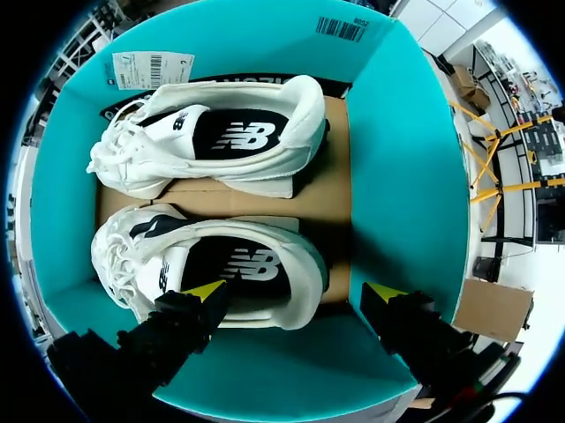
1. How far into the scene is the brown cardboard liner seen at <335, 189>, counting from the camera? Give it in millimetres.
207 mm
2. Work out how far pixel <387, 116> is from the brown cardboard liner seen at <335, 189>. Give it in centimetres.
10.3 cm
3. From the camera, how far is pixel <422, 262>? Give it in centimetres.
9.4 cm
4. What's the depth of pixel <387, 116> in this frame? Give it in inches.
4.9 in
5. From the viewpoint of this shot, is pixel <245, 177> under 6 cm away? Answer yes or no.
no
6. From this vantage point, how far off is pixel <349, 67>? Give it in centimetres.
14.6 cm
